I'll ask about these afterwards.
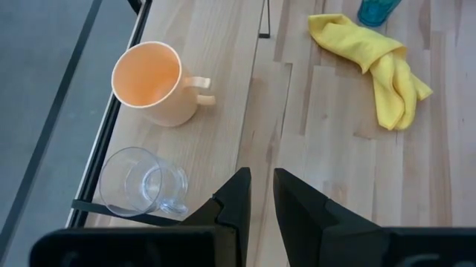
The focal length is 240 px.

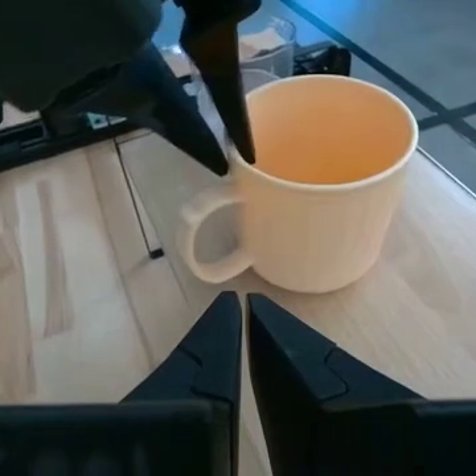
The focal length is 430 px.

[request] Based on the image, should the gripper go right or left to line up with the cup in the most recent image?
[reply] Right.
